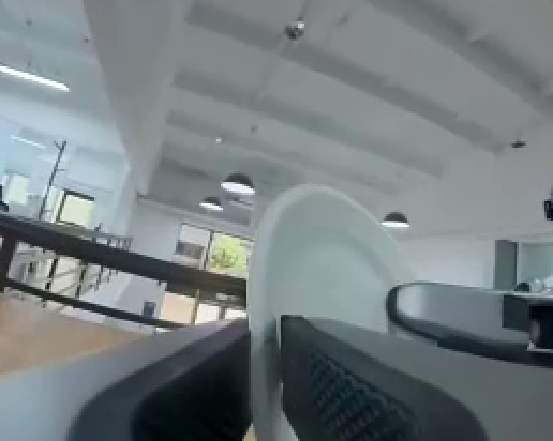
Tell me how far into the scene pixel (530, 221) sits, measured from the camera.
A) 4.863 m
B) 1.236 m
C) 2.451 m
A
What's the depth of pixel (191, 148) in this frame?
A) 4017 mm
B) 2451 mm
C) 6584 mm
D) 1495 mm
C
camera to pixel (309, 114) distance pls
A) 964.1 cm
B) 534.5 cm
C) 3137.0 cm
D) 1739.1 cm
B
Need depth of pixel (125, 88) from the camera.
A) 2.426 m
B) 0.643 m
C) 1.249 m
A
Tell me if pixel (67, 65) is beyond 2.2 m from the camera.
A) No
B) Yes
B
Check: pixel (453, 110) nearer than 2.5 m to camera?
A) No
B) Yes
A
